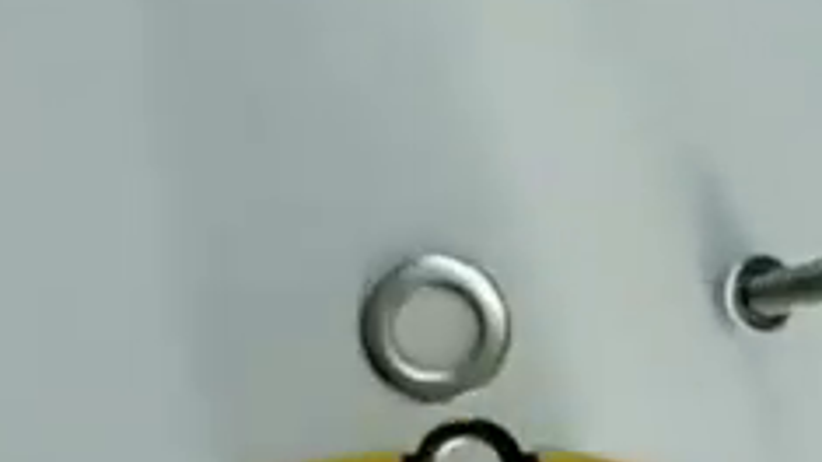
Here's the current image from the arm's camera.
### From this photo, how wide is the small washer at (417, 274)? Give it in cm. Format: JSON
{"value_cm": 3.4}

